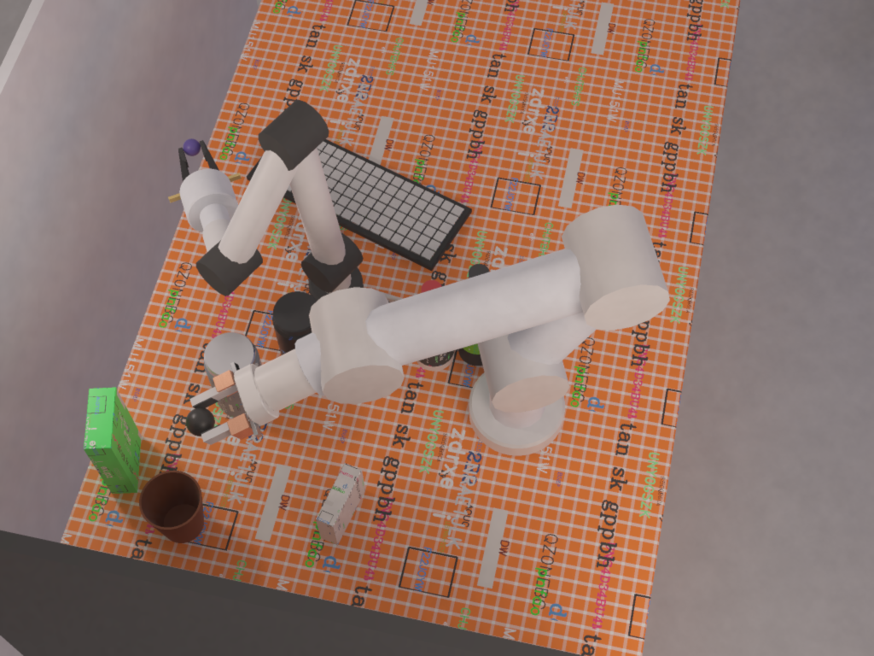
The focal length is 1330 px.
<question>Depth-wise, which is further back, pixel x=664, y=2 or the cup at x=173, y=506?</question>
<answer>pixel x=664, y=2</answer>
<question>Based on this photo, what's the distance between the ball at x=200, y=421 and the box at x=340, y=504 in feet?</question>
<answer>about 0.8 ft</answer>
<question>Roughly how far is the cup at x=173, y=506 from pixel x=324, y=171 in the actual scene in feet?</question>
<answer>about 2.0 ft</answer>
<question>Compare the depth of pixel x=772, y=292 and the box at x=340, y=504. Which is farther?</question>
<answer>pixel x=772, y=292</answer>
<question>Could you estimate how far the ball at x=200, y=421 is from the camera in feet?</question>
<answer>about 5.9 ft</answer>
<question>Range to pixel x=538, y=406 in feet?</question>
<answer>about 6.1 ft</answer>
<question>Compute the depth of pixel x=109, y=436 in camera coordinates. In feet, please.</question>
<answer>about 6.0 ft</answer>
